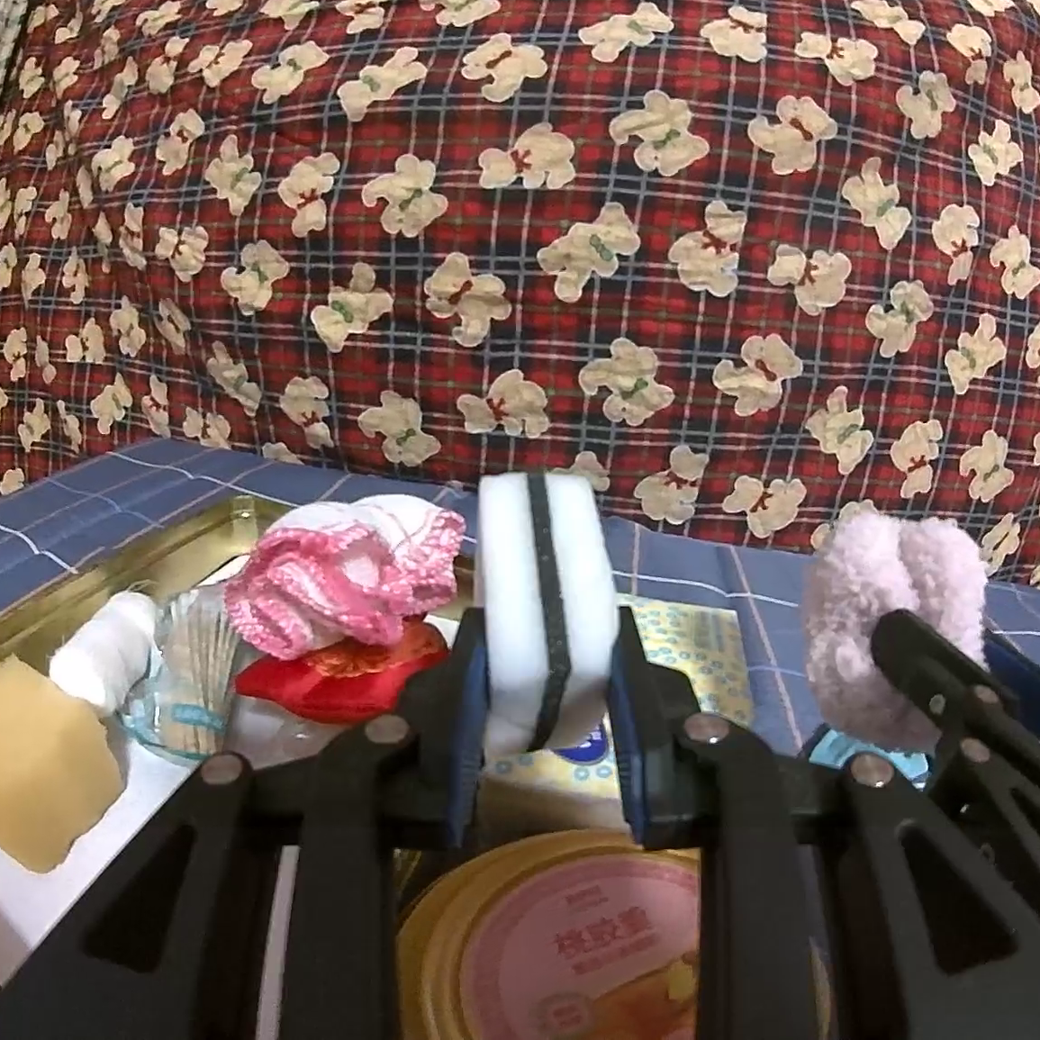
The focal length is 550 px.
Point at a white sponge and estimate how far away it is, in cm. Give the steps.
Location: (540, 529)
Endpoints: (539, 475), (555, 746)
Span in the image = sqrt((555 - 539)^2 + (746 - 475)^2) = 271 px
True span ≈ 6.3 cm
Depth = focal length * true span / span in the image = 550 * 6.3 / 271 = 12.8 cm
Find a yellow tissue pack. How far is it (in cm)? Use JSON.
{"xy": [540, 790], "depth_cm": 14.6}
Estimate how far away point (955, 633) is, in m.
0.117
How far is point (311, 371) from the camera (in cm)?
45.9
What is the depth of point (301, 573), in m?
0.154
